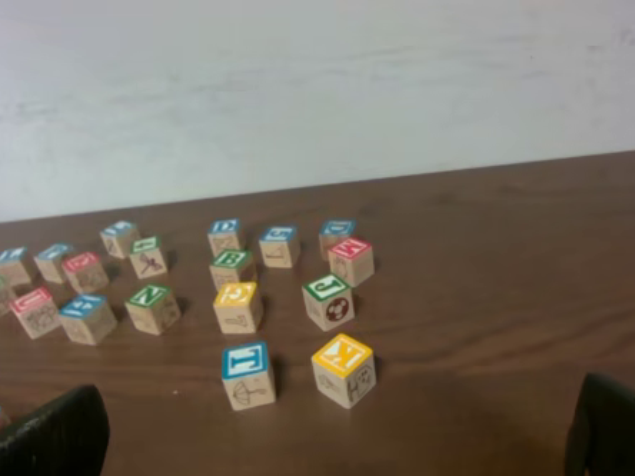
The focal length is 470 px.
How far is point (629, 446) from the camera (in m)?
0.078
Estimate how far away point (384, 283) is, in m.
0.414
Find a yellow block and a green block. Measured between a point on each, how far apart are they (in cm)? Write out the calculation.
Yellow block: pixel (343, 352), depth ≈ 30.4 cm
Green block: pixel (328, 286), depth ≈ 36.9 cm
Difference in the image plane ≈ 4.0 cm
Depth difference = 36.9 − 30.4 = 6.5 cm
Total distance = √(difference in the image plane² + depth difference²) = √(4.0² + 6.5²) = 7.6 cm
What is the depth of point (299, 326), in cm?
37.8
